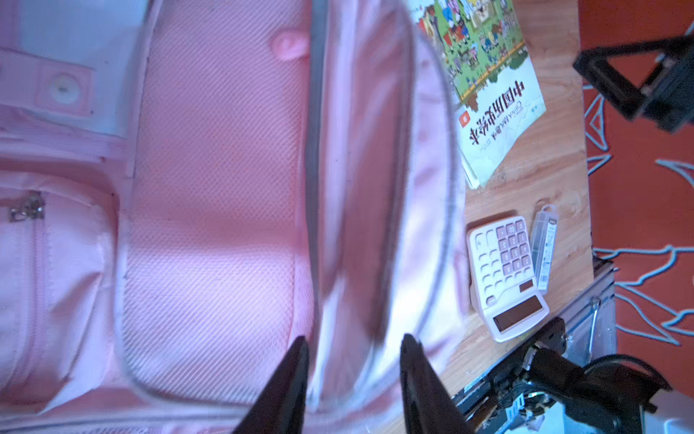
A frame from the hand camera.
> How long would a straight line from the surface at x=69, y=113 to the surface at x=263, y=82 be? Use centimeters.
10.4 centimeters
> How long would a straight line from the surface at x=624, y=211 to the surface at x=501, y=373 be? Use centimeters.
41.9 centimeters
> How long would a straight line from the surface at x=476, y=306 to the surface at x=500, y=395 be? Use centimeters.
17.0 centimeters
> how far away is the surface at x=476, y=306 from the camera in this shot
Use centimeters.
34.8 centimeters
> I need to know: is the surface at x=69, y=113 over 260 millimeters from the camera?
No
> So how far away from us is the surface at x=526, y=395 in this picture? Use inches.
17.1 inches
